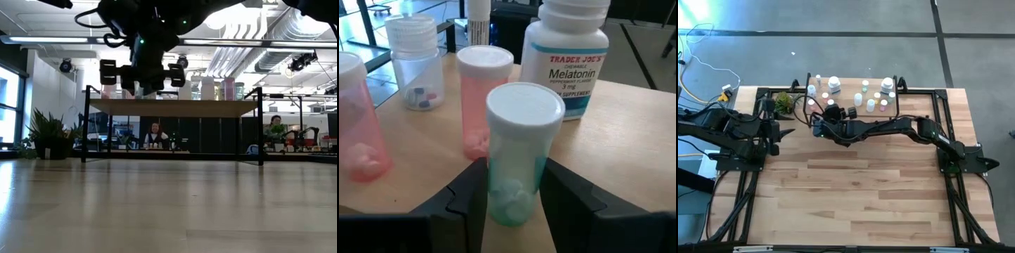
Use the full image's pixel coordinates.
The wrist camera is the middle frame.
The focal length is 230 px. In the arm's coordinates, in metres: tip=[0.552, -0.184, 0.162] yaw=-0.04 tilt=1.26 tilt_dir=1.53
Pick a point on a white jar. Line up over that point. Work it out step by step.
White jar: at (568, 52)
Going straight down, the gripper lands at: (517, 166)
Gap right in the picture ≈ 0.032 m
Gap up in the picture ≈ 0.058 m
Picture right, in the arm's axes = (cos(yaw), sin(yaw)) = (cos(-0.04), sin(-0.04)) = (0.999, -0.040)
Picture up, in the arm's axes = (-sin(yaw), cos(yaw)) = (0.040, 0.999)
Move = gap right × picture right + gap up × picture up = 0.032 × (0.999, -0.040) + 0.058 × (0.040, 0.999) = (0.034, 0.057) m
Target = tip + move = (0.552, -0.184) + (0.034, 0.057) = (0.586, -0.127) m
Distance to move = √(0.034² + 0.057²) = 0.066 m
Lined up before moving (within 0.02 m)? 0.066 ≥ 0.02, so no
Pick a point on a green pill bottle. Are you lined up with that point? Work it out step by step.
Green pill bottle: at (519, 152)
Going straight down, the gripper lands at: (517, 166)
Gap right in the picture ≈ -0.002 m
Gap up in the picture ≈ -0.018 m, after correcting for the viewing angle (in raw pixels, the point is above the landing spot)
Picture right, in the arm's axes = (cos(yaw), sin(yaw)) = (cos(-0.04), sin(-0.04)) = (0.999, -0.040)
Picture up, in the arm's axes = (-sin(yaw), cos(yaw)) = (0.040, 0.999)
Move = gap right × picture right + gap up × picture up = -0.002 × (0.999, -0.040) + (-0.018) × (0.040, 0.999) = (-0.003, -0.018) m
Target = tip + move = (0.552, -0.184) + (-0.003, -0.018) = (0.549, -0.202) m
Distance to move = √((-0.003)² + (-0.018)²) = 0.018 m
Lined up (within 0.02 m)? 0.018 < 0.02, so yes
